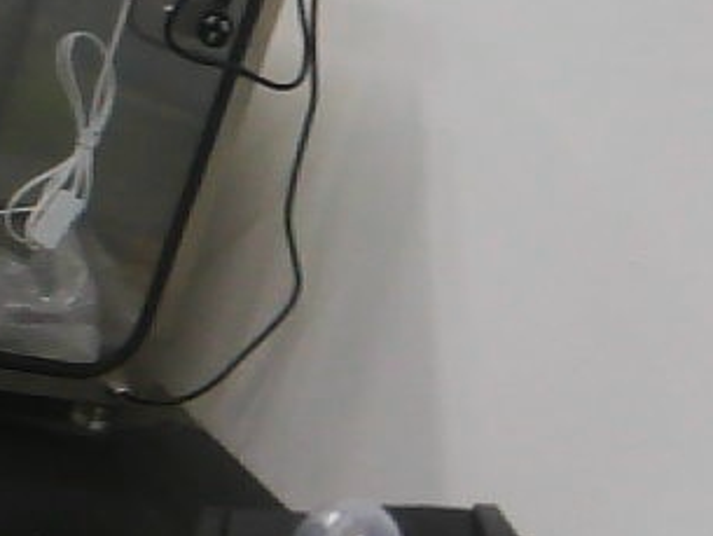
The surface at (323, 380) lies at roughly 46 inches from the camera.
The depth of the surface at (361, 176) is 47 inches.
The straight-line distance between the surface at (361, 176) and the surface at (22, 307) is 14 inches.
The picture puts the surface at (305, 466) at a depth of 45 inches.
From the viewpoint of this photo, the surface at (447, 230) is 42 inches away.
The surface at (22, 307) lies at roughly 46 inches from the camera.
